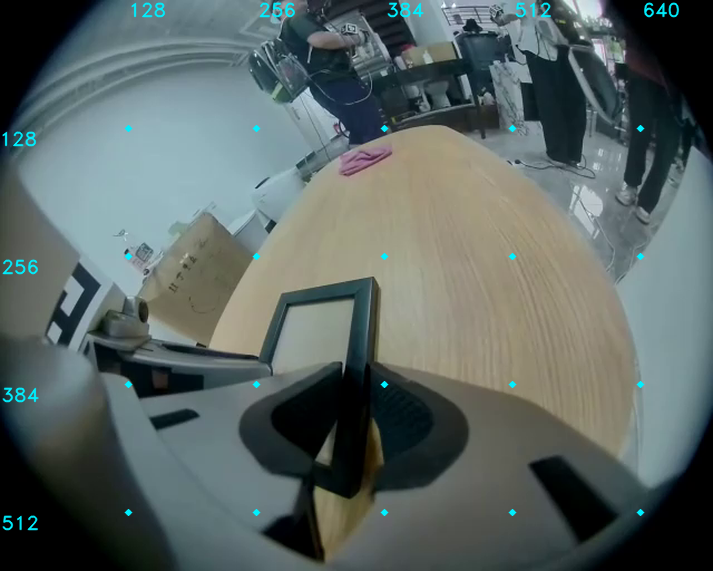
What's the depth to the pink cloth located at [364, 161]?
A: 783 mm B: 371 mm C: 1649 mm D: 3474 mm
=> B
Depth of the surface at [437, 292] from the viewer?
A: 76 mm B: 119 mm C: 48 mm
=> B
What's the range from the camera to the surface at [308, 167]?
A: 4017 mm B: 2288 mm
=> B
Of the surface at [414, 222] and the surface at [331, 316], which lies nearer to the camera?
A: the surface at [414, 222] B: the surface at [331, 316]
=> B
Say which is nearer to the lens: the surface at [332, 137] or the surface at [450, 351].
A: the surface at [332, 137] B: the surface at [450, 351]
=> B
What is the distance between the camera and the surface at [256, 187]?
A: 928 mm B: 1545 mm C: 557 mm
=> B
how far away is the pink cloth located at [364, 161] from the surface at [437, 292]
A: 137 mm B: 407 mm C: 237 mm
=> B
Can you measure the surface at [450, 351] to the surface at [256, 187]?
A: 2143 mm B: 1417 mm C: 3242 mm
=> A
